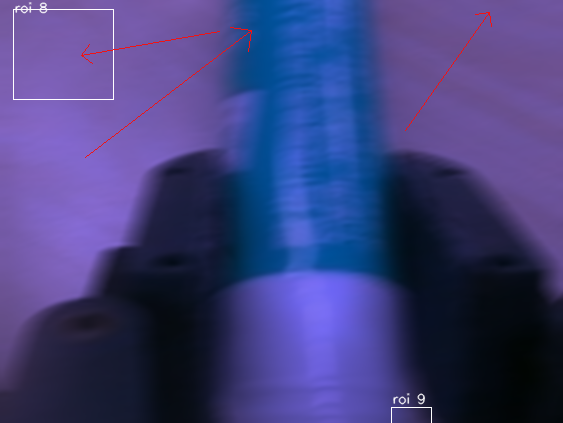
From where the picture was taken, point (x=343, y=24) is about 0.099 m away.
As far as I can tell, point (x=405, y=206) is 0.090 m from the camera.
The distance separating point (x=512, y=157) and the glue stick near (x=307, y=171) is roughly 0.054 m.
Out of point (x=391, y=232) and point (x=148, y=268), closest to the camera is point (x=148, y=268).
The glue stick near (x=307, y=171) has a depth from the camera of 0.089 m.
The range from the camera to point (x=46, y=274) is 0.116 m.
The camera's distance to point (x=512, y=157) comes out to 0.127 m.
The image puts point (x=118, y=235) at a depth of 0.120 m.
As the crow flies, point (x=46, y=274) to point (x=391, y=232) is 0.059 m.
